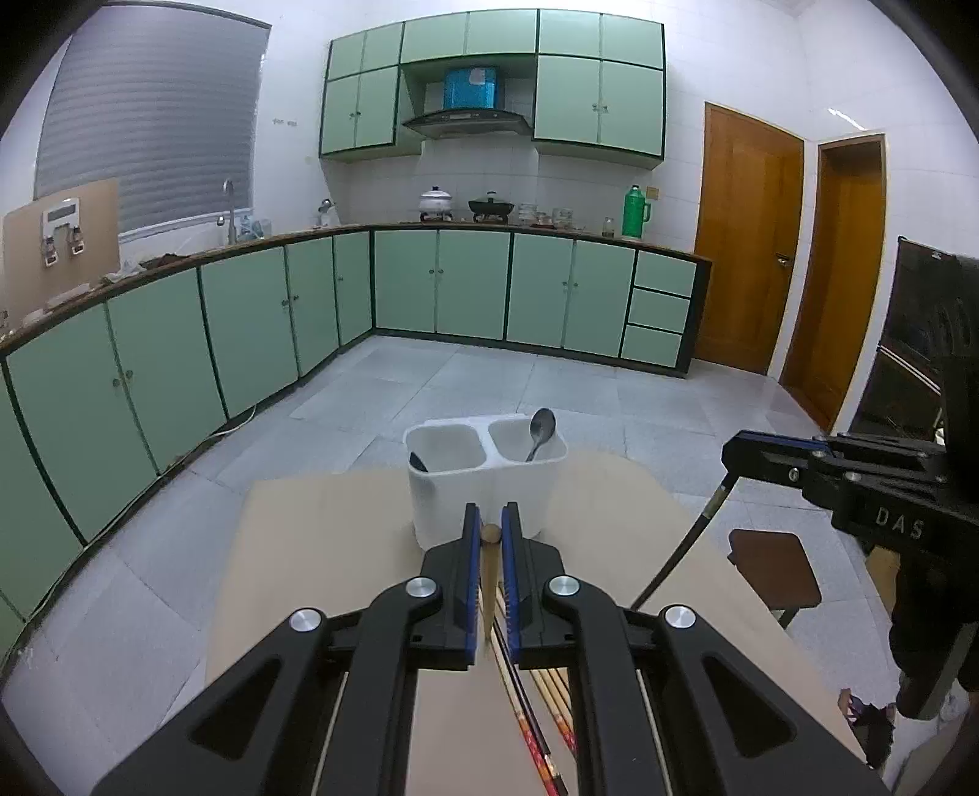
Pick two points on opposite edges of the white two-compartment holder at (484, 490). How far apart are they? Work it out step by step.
Actual span ~ 13.9 cm
Edges: (409, 487), (561, 468)
Apparent span = sqrt((561 - 409)**2 + (487 - 468)**2) = 153 px
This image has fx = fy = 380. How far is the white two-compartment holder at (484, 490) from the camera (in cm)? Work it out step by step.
Distance from the camera = focal length * actual span / apparent span = 380 * 13.9 / 153 = 34.5 cm
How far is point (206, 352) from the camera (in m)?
1.167
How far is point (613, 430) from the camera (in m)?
1.593
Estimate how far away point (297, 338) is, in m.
1.704
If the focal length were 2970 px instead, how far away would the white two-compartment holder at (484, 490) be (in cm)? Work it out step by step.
Distance from the camera = focal length * actual span / apparent span = 2970 * 13.9 / 153 = 269.8 cm
